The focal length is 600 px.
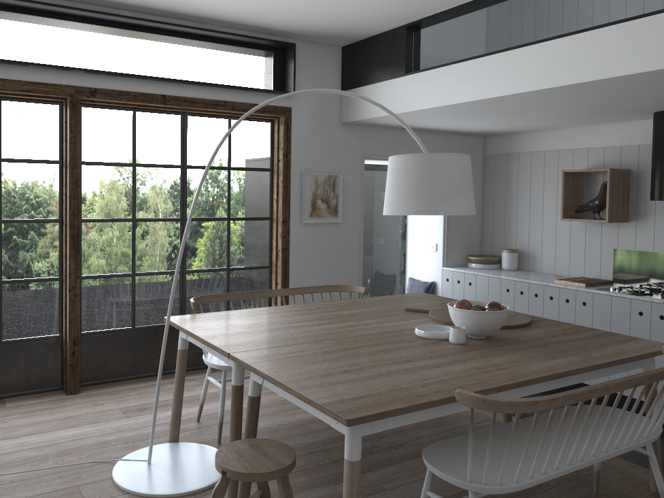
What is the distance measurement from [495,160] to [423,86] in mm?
2161

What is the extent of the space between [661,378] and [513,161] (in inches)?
159

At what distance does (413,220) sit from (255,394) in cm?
428

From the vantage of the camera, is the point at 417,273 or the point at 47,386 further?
the point at 417,273

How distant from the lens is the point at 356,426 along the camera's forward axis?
2117 millimetres

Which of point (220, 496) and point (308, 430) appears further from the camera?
point (308, 430)

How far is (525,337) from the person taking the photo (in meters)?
3.26

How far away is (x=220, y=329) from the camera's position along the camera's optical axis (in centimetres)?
325

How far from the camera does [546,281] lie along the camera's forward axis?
215 inches

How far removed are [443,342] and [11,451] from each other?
2.51 meters

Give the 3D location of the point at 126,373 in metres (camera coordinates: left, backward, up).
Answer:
(1.63, -4.72, -0.99)

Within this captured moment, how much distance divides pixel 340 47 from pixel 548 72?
228cm

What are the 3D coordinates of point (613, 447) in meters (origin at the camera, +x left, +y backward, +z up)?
(-1.16, -2.59, -0.82)

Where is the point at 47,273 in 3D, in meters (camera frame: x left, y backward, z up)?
(2.09, -4.33, -0.18)

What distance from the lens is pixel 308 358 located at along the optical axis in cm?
273

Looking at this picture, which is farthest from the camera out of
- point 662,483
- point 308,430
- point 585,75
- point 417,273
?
point 417,273

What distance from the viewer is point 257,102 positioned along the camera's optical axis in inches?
197

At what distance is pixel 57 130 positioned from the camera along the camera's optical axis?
14.0 feet

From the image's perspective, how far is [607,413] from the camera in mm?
3004

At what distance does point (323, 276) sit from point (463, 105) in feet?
6.62

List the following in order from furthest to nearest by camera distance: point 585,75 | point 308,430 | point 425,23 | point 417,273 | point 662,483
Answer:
point 417,273 > point 425,23 > point 308,430 > point 585,75 > point 662,483

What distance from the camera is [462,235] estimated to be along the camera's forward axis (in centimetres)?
650

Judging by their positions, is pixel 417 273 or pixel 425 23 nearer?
pixel 425 23
